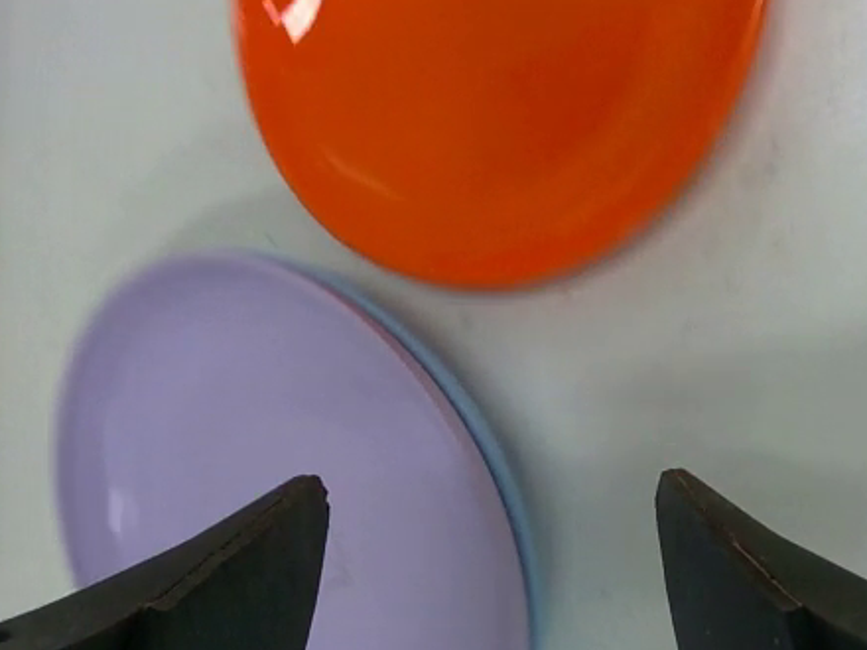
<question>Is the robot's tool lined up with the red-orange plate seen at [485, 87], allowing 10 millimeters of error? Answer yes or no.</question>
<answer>no</answer>
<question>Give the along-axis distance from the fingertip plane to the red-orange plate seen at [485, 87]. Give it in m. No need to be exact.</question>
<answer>0.11 meters ahead.</answer>
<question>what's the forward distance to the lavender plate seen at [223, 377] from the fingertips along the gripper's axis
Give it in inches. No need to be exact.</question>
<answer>3 inches from the fingertips.</answer>
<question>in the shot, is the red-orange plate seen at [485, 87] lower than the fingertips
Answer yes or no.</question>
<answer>No.</answer>
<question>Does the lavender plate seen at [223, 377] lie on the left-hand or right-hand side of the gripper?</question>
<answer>Hmm, left.</answer>
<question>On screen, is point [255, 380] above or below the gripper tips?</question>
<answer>In the picture, point [255, 380] is above the gripper tips.</answer>
